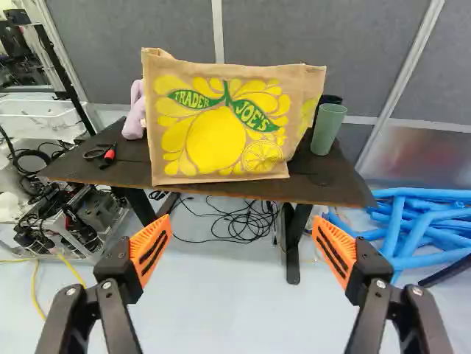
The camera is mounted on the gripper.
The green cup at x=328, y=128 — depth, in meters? approx. 0.630 m
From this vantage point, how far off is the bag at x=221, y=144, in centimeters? approx. 51.5 cm
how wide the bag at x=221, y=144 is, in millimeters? approx. 427 mm
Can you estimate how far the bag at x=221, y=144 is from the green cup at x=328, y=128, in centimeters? approx. 39.5 cm
